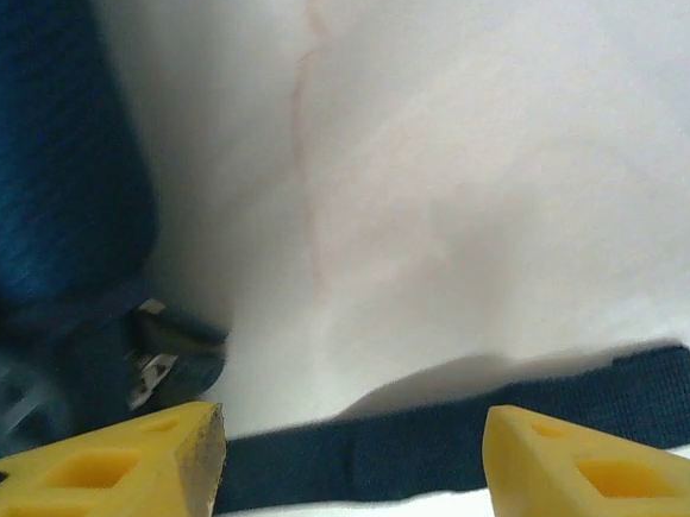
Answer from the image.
The distance from the camera to the dark strap seen at (470, 433) is 13 centimetres.
The distance from the camera to pixel (421, 315) is 13 centimetres.
The distance from the camera to pixel (261, 16) is 14 centimetres.
The distance from the camera to pixel (400, 139) is 13 centimetres.
The distance from the camera to pixel (221, 46) is 15 centimetres.
The distance from the camera to pixel (56, 41) is 11 centimetres.
From the lens, pixel (501, 306) is about 13 centimetres away.
